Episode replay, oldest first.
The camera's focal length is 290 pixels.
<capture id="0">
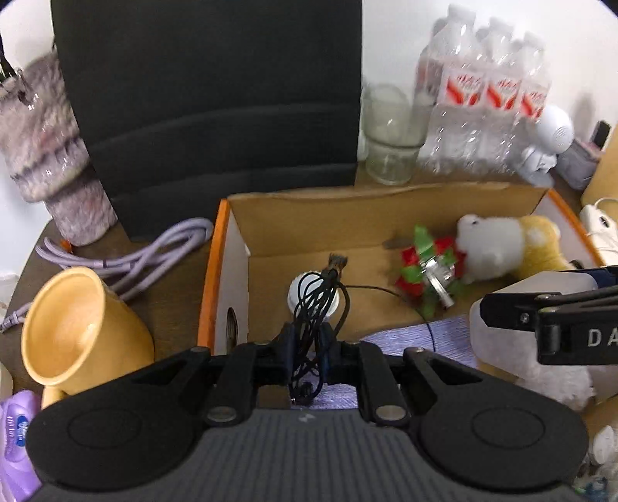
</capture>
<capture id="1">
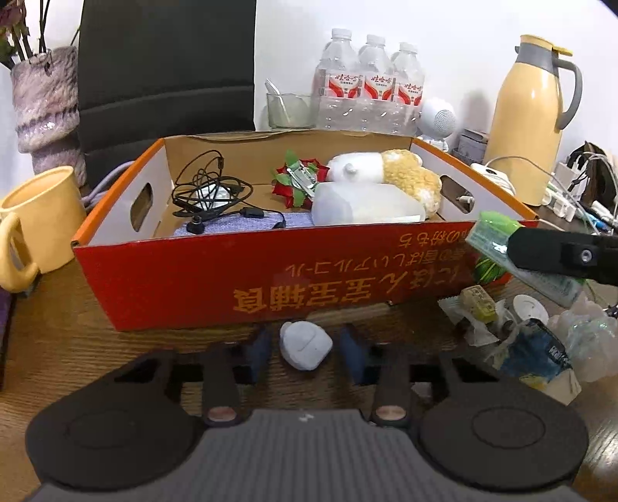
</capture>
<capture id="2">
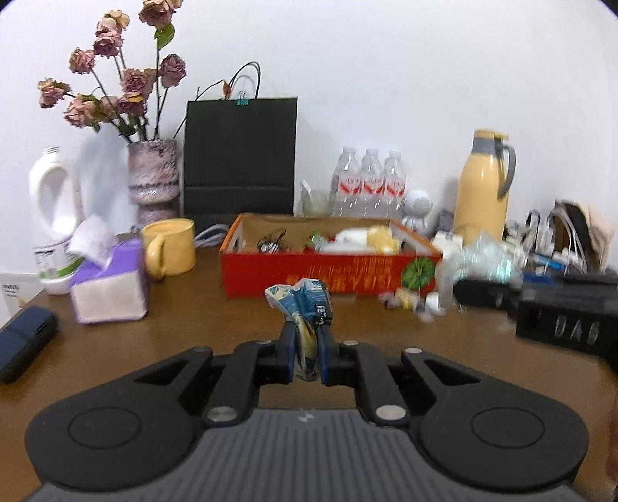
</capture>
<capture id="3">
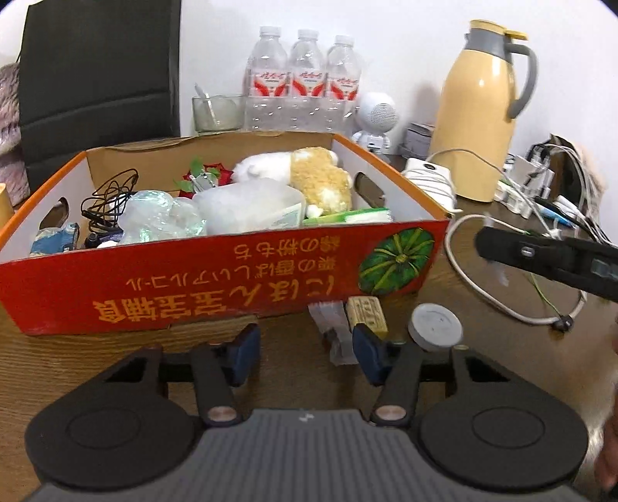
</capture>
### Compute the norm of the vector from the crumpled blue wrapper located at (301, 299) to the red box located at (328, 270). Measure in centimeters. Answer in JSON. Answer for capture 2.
{"estimate_cm": 24.1}

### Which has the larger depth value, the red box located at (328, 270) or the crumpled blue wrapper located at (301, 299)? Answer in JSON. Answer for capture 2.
{"estimate": "red box"}

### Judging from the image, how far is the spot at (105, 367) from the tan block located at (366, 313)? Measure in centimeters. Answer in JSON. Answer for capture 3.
{"estimate_cm": 17.3}

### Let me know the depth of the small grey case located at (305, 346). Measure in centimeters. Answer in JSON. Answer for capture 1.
{"estimate_cm": 15.2}

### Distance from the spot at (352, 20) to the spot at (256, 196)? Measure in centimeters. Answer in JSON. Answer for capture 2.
{"estimate_cm": 55.8}

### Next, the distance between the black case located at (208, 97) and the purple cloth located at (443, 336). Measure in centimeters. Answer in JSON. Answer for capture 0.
{"estimate_cm": 26.2}

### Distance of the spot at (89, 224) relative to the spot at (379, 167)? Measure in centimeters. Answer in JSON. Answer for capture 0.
{"estimate_cm": 36.0}

